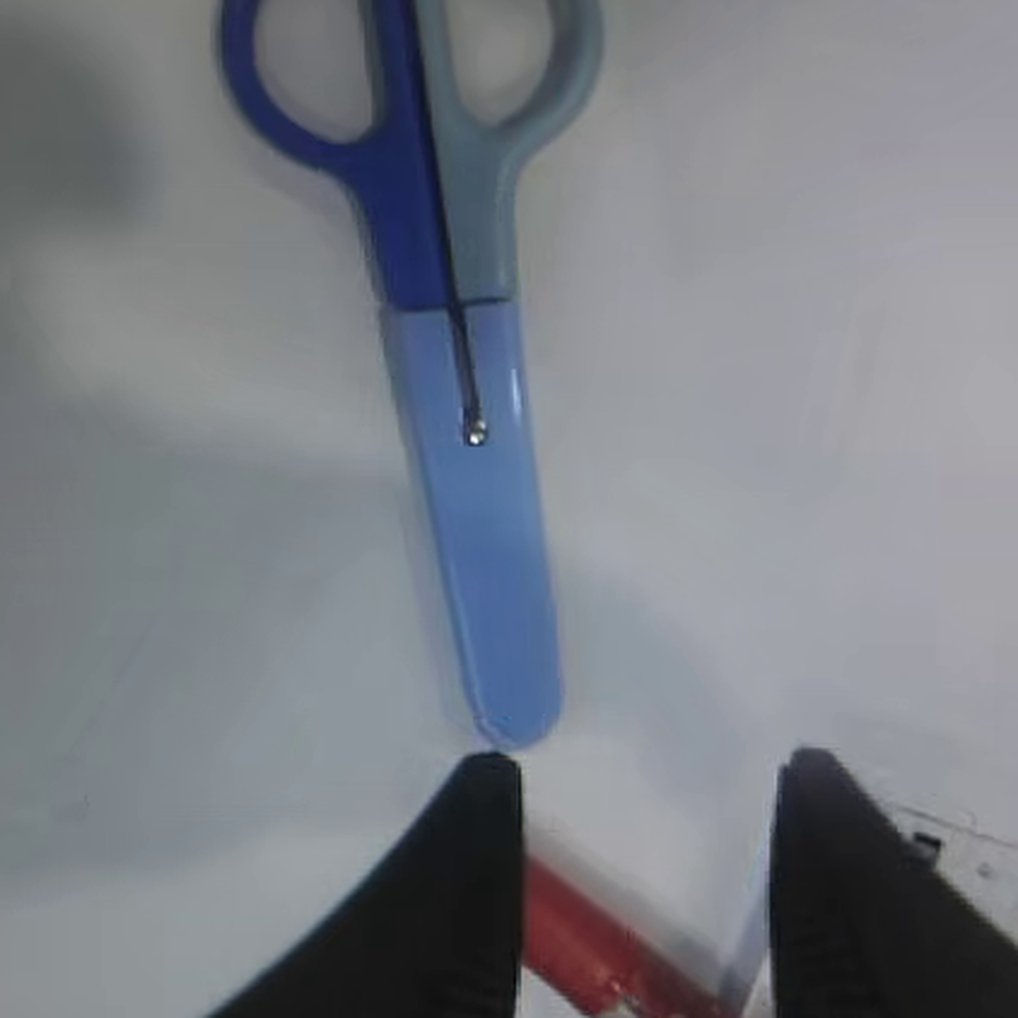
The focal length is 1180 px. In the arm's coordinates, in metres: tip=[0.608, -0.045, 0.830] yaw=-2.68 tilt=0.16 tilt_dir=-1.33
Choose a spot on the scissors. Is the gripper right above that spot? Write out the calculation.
Scissors: pixel (430, 177)
Spot straight below the gripper: (629, 629)
Offset right in the picture: about -0.029 m
Offset up in the picture: about 0.068 m
Picture right, in the arm's axes = (cos(yaw), sin(yaw)) = (cos(-2.68), sin(-2.68)) = (-0.895, -0.445)
Picture up, in the arm's axes = (-sin(yaw), cos(yaw)) = (0.445, -0.895)
Move = offset right * picture right + offset up * picture up = -0.029 * (-0.895, -0.445) + 0.068 * (0.445, -0.895) = (0.056, -0.048) m
Goal = tip + move = (0.608, -0.045) + (0.056, -0.048) = (0.664, -0.093) m
Length of the move = sqrt(0.056^2 + (-0.048)^2) = 0.074 m
Lined up (within 0.02 m)? 0.074 >= 0.02, so no
